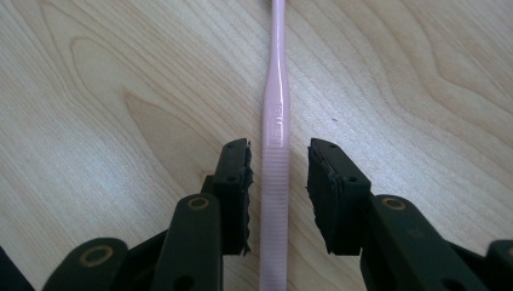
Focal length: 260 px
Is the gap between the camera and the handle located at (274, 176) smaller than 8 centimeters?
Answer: No.
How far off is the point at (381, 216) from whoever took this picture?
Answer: 6.4 centimeters.
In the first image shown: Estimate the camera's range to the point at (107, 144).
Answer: 13.6 centimeters.
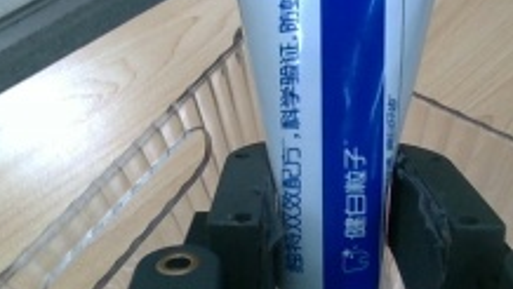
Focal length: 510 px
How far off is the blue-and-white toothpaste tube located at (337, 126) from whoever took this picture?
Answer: 8.8 centimeters.
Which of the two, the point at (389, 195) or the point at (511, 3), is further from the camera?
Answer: The point at (511, 3).
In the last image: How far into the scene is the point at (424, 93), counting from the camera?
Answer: 27.3 centimeters.
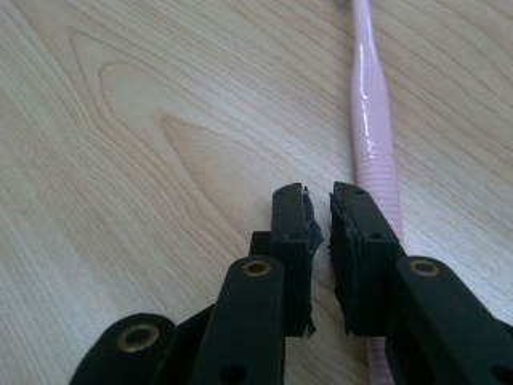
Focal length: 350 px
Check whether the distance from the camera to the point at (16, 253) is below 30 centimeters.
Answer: Yes.
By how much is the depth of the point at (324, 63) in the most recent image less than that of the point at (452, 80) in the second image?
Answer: 14.1 centimeters.
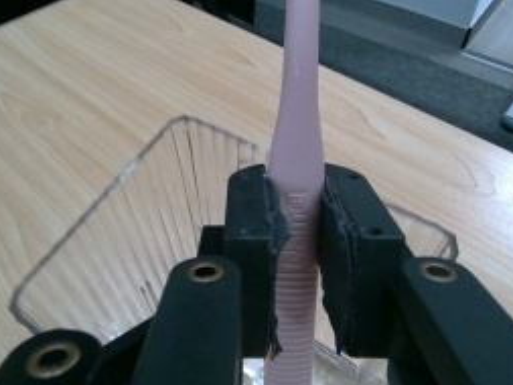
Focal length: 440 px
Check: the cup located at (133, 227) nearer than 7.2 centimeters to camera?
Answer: No.
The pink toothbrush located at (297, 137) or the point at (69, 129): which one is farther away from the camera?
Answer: The point at (69, 129).
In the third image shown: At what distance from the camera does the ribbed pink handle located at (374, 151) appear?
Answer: 11.7 centimeters.
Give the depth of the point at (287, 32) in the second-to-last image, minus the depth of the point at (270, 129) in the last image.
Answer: -19.1 centimeters.
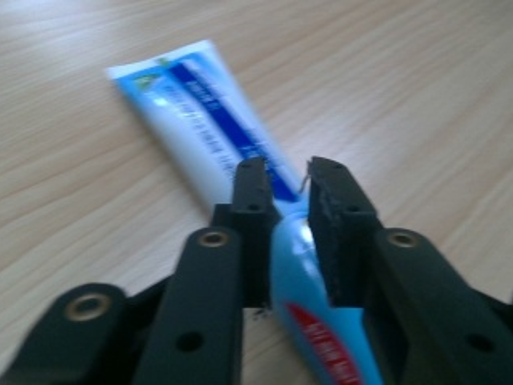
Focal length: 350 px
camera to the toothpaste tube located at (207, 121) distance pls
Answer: 15.7 centimeters.
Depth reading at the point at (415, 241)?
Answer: 7.4 centimeters.
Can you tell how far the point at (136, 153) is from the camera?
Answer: 17.4 centimeters.
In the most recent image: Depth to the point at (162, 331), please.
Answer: 5.3 centimeters.
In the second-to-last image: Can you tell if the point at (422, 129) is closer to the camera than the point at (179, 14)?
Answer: Yes.
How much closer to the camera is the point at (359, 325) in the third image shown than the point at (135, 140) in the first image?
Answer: 6.2 centimeters.
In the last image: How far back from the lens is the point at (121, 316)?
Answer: 5.9 centimeters.
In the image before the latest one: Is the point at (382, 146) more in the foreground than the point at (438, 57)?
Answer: Yes.
